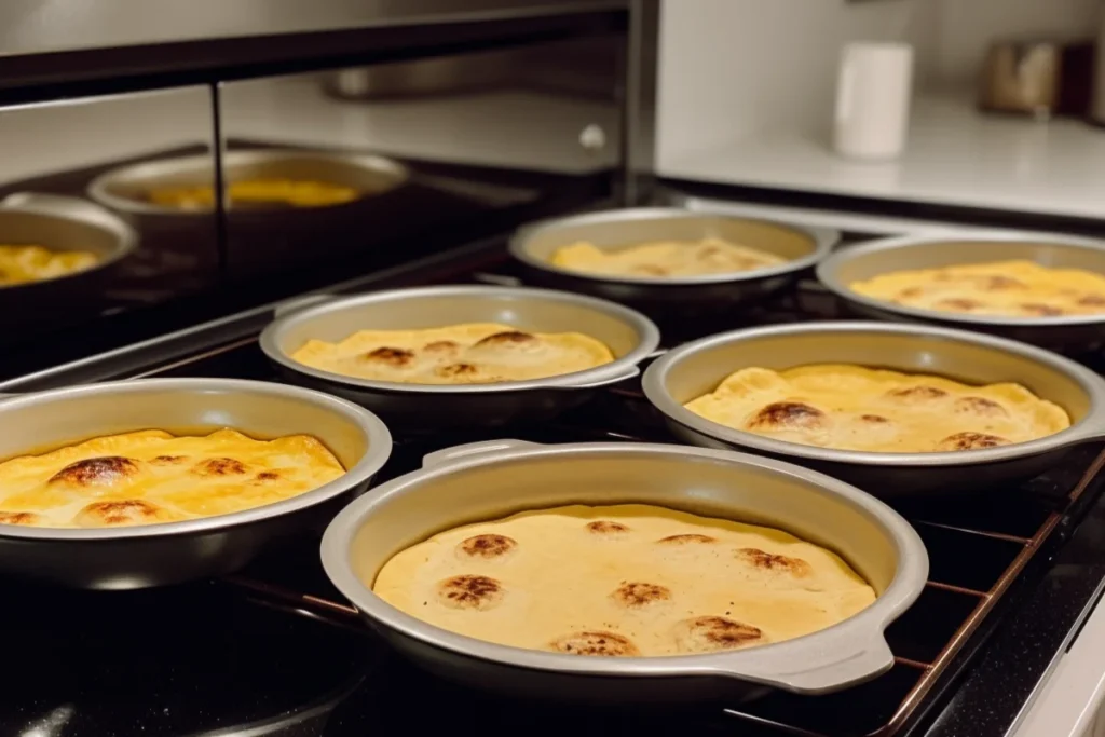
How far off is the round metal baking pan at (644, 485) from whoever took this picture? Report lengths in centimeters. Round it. 93 cm
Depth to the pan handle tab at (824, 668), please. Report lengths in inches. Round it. 29 in
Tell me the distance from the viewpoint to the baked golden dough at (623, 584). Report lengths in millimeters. 866 mm
